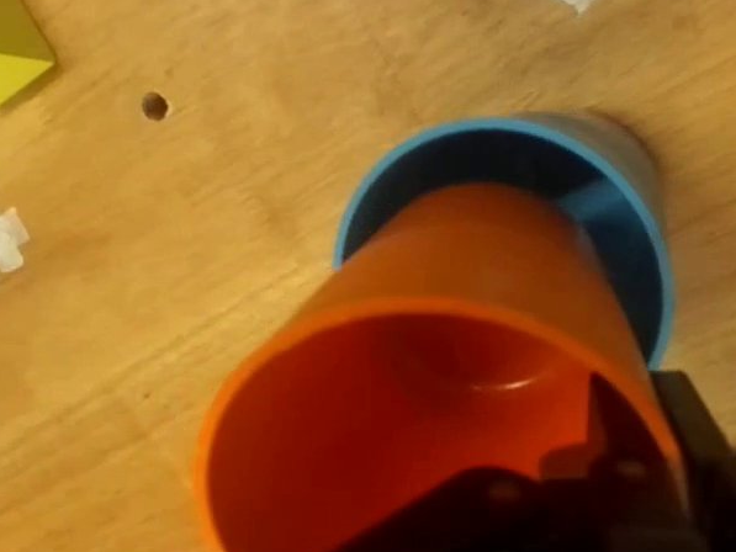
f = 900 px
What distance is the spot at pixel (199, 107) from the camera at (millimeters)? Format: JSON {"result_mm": 311}
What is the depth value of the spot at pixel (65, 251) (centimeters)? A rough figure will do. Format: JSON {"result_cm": 35}
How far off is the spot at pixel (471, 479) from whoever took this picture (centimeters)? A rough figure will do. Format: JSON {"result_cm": 12}
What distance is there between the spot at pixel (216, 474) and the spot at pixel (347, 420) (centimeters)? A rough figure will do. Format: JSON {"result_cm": 5}
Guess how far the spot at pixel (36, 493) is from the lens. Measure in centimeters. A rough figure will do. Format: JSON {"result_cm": 39}
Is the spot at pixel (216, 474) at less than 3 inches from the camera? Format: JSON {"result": false}
